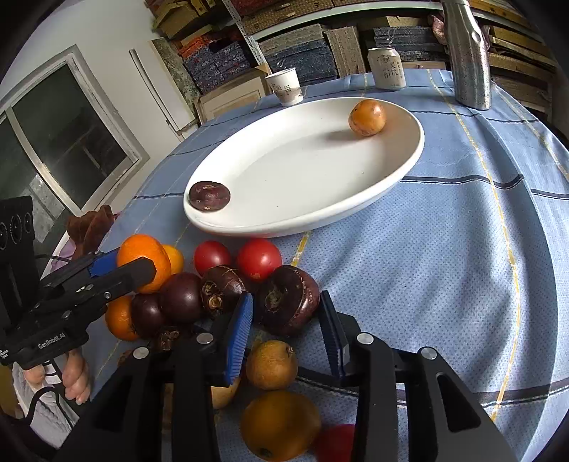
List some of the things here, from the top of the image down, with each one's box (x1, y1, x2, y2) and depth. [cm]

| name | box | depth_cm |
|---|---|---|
| white paper cup | [265, 68, 303, 107] | 38.1 |
| white oval plate | [184, 97, 424, 237] | 21.5 |
| brown round fruit | [349, 99, 386, 136] | 18.5 |
| red cherry tomato | [236, 238, 282, 281] | 13.4 |
| red cherry tomato | [193, 241, 232, 276] | 15.9 |
| brown round fruit | [159, 272, 202, 323] | 13.4 |
| brown round fruit | [131, 294, 166, 339] | 13.7 |
| brown round fruit | [246, 340, 298, 390] | 9.3 |
| brown round fruit | [211, 377, 240, 410] | 9.4 |

